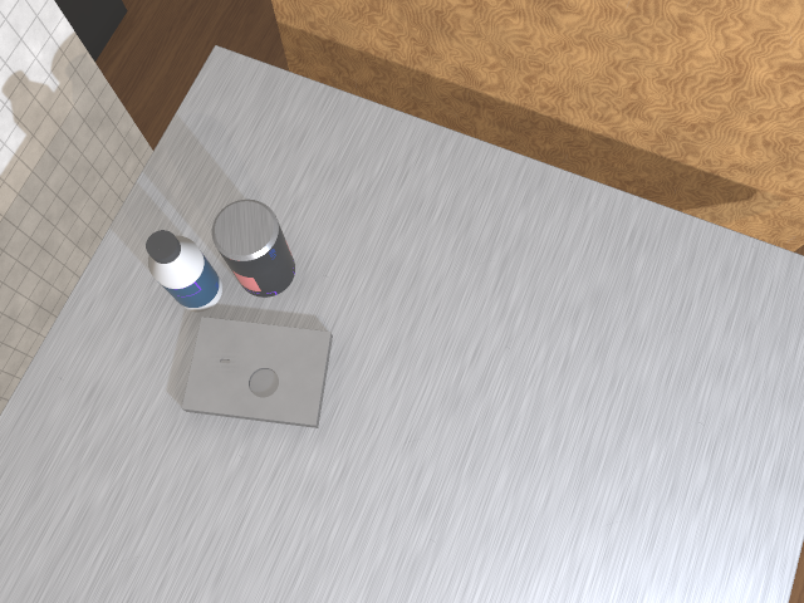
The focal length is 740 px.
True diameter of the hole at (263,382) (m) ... 0.032 m
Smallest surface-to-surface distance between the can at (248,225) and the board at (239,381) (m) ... 0.034 m
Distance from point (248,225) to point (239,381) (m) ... 0.170 m
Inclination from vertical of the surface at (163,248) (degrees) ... 90 deg
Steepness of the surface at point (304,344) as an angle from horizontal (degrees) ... 0 deg
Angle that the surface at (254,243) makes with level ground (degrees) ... 0 deg
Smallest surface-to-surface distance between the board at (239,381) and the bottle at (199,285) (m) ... 0.012 m
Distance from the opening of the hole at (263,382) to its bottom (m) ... 0.006 m
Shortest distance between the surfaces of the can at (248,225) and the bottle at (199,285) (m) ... 0.019 m
